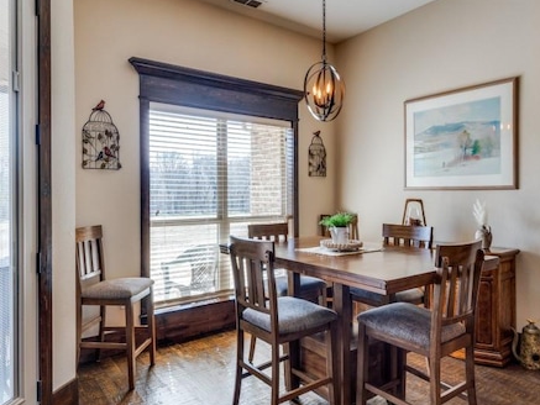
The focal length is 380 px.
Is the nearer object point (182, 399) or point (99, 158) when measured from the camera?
point (182, 399)

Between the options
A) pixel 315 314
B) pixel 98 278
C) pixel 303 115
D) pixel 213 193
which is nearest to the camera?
pixel 315 314

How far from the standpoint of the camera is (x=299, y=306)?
2160 millimetres

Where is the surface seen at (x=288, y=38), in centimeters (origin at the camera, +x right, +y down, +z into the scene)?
(19, -181, 417)

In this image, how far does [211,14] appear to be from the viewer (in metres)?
3.58

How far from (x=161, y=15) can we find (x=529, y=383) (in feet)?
13.1

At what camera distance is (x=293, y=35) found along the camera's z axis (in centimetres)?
421

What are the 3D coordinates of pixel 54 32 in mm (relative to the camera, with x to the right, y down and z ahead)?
(-1219, -961, 2060)

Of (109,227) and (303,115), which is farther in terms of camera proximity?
(303,115)

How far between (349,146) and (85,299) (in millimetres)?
3227

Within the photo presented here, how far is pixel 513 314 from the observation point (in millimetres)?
3173

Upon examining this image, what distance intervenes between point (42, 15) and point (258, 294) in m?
1.87

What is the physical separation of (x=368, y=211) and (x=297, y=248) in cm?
190

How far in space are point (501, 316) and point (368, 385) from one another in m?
1.56

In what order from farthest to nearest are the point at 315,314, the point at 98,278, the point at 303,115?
the point at 303,115
the point at 98,278
the point at 315,314

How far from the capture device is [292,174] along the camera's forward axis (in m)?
4.23

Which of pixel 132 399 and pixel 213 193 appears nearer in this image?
pixel 132 399

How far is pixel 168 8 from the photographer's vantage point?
3302 mm

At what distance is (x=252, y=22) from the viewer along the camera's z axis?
153 inches

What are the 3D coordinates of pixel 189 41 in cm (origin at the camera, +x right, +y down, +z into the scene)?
(-74, -148, 342)

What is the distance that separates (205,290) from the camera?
3.63 metres

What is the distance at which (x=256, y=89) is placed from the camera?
12.7 ft

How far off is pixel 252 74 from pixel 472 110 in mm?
2060
